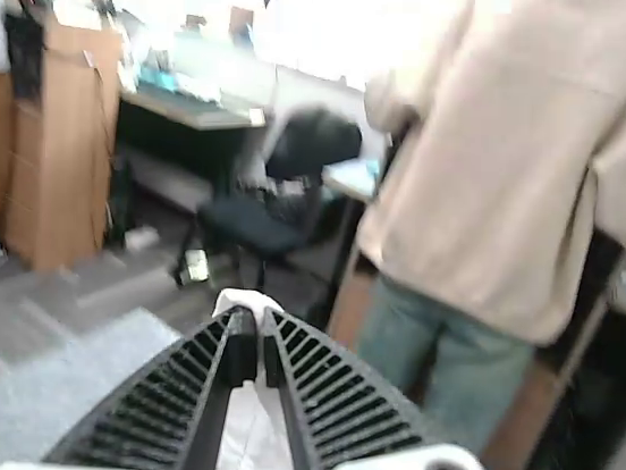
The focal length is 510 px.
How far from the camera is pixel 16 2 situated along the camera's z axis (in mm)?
1629

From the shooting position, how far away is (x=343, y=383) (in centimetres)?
10.0

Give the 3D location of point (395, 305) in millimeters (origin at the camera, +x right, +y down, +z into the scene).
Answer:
(163, 141, 1044)

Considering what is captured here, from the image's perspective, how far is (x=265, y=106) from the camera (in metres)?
2.45

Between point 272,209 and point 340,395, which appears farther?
point 272,209

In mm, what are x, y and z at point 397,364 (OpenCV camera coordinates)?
(175, 269, 1092)

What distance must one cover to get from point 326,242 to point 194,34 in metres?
1.30

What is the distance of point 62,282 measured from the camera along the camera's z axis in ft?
7.05

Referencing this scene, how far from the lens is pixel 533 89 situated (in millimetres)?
811

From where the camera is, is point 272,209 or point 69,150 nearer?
point 69,150

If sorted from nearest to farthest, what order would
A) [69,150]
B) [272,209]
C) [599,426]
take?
1. [599,426]
2. [69,150]
3. [272,209]

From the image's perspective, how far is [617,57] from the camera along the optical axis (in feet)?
2.48

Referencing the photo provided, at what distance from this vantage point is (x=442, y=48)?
0.88 meters

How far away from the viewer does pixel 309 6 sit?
2.25 meters

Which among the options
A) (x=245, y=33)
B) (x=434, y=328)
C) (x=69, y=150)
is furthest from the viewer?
(x=245, y=33)

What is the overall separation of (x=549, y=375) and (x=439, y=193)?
555mm

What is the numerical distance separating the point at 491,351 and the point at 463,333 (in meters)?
0.06

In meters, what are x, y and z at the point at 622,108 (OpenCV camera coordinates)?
(0.451, -0.185, 0.782)

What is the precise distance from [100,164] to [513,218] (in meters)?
1.69

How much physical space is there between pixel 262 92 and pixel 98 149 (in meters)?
0.82

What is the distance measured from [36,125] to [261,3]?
1.14 meters

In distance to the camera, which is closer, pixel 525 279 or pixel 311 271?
pixel 525 279

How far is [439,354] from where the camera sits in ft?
3.42
